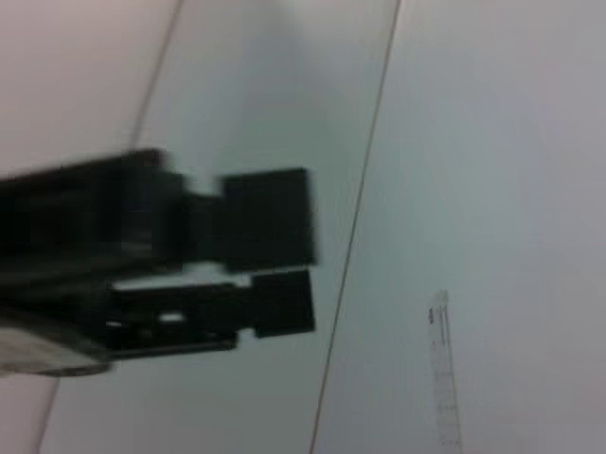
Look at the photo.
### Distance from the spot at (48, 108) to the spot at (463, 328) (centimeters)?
59.8

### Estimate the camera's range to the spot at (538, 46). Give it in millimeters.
525

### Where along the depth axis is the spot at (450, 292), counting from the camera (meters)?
0.476

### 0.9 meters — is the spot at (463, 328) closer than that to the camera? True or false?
True

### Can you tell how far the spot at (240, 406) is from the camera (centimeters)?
54.9

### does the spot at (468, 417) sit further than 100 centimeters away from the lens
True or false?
False

